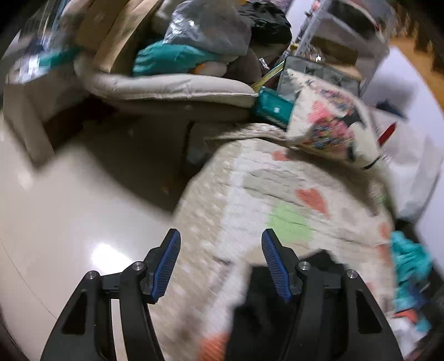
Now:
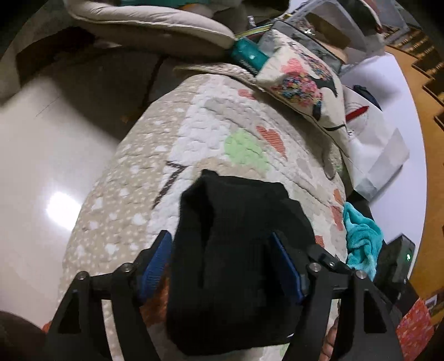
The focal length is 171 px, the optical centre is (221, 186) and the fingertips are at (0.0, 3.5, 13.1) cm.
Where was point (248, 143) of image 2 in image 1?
[290, 215]
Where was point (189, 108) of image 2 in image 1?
[228, 191]
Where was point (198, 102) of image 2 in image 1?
[235, 182]
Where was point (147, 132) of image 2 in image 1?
[191, 223]
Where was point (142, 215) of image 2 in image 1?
[199, 310]
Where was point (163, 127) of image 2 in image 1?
[206, 217]
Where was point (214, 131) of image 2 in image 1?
[256, 214]
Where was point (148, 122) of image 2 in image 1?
[191, 210]
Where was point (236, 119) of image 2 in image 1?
[275, 191]
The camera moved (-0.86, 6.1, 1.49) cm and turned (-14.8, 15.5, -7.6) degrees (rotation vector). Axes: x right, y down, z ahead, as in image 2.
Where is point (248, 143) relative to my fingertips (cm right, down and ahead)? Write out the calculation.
Match in image 1: (290, 215)
Lens distortion: too large to triangulate
Depth: about 28.9 cm
Right of the camera: about 4.7 cm
Down from the camera: about -7.6 cm
From the fingertips = (right, down, depth) - fingertips = (4.7, -7.6, 28.9) - (0.0, 3.5, 13.1) = (4.7, -11.1, 15.8) cm
Between the fingers? no
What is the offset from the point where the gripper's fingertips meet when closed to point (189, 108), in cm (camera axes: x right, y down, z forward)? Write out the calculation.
Match in image 1: (228, 191)
Lens distortion: too large to triangulate
Depth: about 25.8 cm
Right of the camera: about -5.2 cm
Down from the camera: about -13.0 cm
From the fingertips = (right, down, depth) - fingertips = (-5.2, -13.0, 25.8) - (0.0, 3.5, 13.1) = (-5.2, -16.5, 12.7) cm
Between the fingers? no
